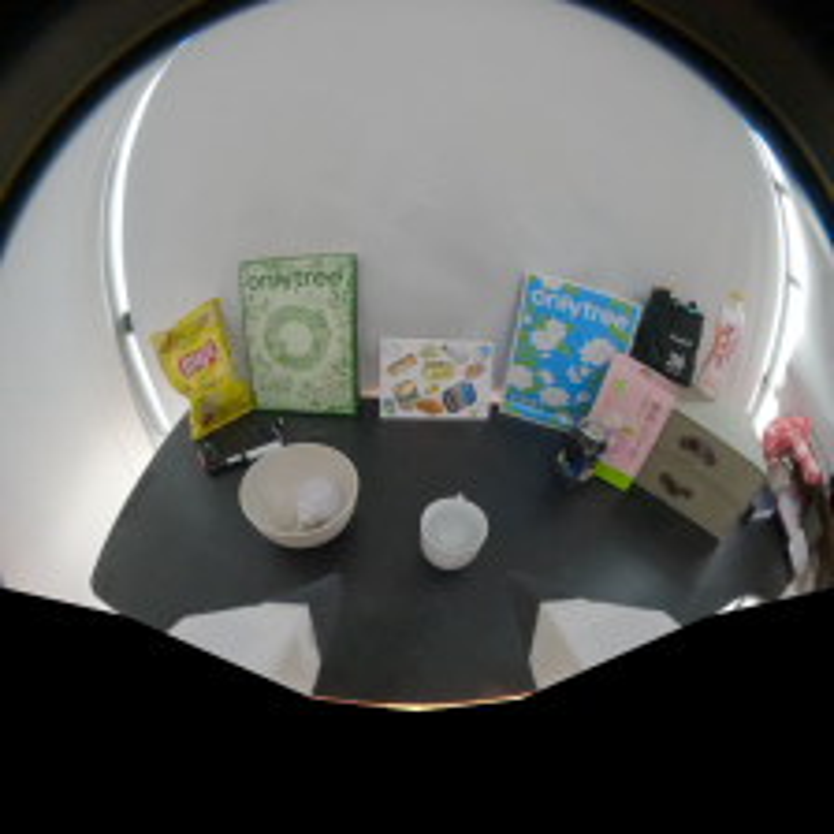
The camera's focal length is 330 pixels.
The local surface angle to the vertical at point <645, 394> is 13°.
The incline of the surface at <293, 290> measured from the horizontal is 82°.
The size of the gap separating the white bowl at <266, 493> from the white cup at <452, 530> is 0.08 m.
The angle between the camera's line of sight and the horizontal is 36°.
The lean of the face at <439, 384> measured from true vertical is 21°.
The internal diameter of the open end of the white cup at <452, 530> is 0.07 m.
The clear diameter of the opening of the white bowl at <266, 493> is 0.14 m.
